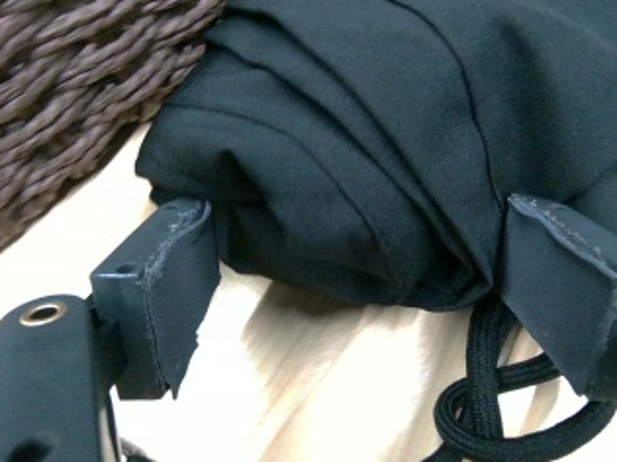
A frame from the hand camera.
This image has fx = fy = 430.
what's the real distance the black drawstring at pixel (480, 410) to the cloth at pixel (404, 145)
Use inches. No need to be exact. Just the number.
2
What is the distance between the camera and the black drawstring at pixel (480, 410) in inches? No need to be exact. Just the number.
3
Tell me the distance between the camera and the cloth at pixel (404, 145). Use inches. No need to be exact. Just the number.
3
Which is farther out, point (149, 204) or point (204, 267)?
point (149, 204)
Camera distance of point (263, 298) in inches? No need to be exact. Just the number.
5
